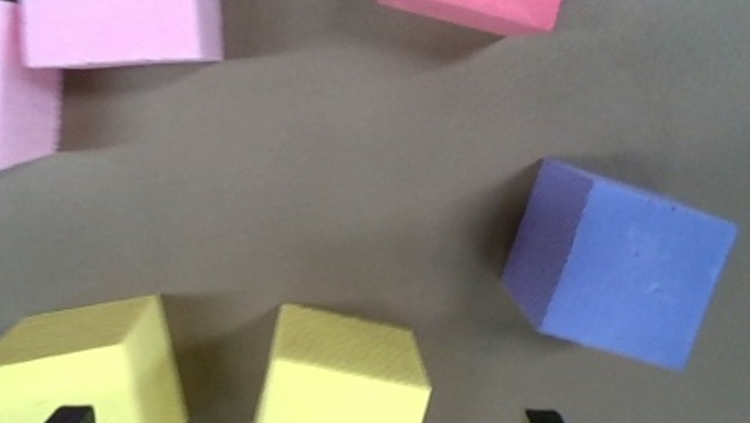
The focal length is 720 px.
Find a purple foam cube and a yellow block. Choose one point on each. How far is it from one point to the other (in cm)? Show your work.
Purple foam cube: pixel (615, 267), depth ~ 26.9 cm
Yellow block: pixel (345, 394), depth ~ 27.2 cm
Offset in the image plane ~ 11.2 cm
Depth offset = 27.2 - 26.9 = 0.3 cm
Straight-line distance = sqrt(offset in the image plane**2 + depth offset**2) = sqrt(11.2**2 + 0.3**2) = 11.2 cm
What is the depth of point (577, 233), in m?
0.265
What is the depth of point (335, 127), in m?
0.316
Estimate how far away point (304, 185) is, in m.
0.320
